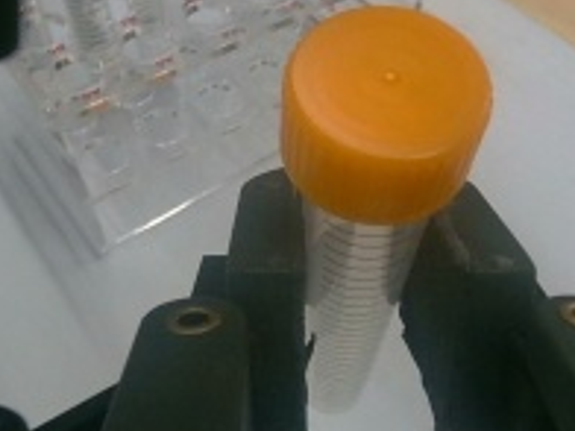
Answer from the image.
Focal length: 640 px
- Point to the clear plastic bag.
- I don't see the clear plastic bag anywhere in the frame.
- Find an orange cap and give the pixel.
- 385,115
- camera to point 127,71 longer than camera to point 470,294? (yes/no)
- yes
